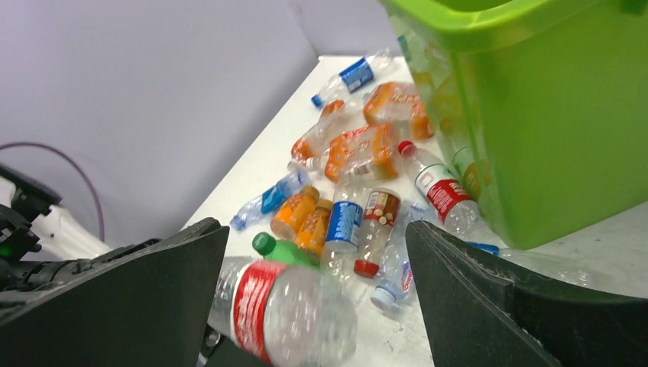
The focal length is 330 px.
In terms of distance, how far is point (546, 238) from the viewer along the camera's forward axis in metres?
0.443

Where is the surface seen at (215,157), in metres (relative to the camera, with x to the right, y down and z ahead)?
(-0.295, -0.072, 0.919)

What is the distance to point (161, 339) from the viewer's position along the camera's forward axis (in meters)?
0.091

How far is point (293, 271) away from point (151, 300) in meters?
0.163

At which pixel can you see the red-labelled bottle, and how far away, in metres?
(267, 310), 0.220 metres

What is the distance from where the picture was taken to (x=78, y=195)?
70.9 cm

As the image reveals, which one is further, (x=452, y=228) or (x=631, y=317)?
(x=452, y=228)

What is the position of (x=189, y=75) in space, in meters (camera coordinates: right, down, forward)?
(-0.326, -0.265, 0.813)

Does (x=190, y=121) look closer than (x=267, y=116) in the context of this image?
Yes

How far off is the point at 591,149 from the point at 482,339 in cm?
33.7

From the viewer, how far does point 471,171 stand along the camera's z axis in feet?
1.403

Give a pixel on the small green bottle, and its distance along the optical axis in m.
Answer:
(283, 251), 0.498 m

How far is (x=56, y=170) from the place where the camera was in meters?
0.670

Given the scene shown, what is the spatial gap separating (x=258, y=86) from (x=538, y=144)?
802mm

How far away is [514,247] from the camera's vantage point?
18.13 inches

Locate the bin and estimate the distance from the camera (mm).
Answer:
(558, 130), 290 mm

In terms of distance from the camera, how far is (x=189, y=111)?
0.835 m

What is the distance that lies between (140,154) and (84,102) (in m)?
0.154

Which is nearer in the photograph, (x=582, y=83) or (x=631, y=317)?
(x=631, y=317)

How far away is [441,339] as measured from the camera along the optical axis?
10.8 centimetres
